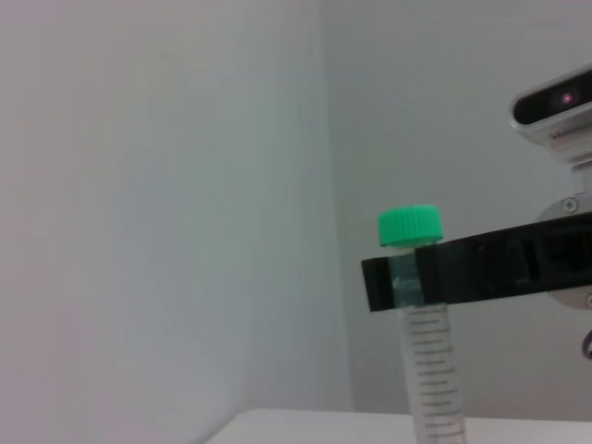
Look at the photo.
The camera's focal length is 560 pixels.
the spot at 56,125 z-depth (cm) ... 45.1
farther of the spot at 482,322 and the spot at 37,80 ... spot at 482,322
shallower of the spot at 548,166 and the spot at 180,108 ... spot at 180,108
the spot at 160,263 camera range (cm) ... 53.1
